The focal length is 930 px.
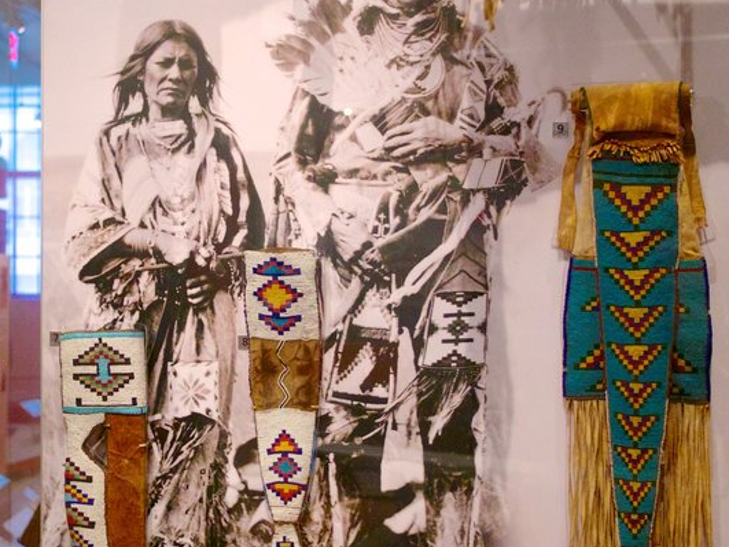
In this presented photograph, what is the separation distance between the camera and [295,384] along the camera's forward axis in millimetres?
2274

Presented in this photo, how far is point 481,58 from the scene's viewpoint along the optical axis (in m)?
2.31

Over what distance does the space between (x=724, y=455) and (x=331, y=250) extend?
1.05 meters

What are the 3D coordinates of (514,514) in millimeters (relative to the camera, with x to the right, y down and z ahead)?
(360, 587, 2332)

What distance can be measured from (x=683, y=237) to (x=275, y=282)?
963mm

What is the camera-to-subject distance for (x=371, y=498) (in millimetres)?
2329

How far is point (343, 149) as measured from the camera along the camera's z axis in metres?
2.31

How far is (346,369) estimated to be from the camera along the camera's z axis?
2310 mm

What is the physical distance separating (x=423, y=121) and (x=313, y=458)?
871 millimetres

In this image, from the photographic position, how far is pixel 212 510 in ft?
7.71

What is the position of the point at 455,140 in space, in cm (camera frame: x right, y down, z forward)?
(22, -32, 230)

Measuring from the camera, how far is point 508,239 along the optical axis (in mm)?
2305

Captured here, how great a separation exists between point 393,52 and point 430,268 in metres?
0.54

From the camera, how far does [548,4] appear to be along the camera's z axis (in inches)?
90.9

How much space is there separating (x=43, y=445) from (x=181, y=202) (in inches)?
28.5

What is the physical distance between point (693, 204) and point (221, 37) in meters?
1.21

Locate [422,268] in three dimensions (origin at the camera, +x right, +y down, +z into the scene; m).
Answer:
(0.14, -0.01, 2.30)

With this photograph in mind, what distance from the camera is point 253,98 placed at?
232 cm
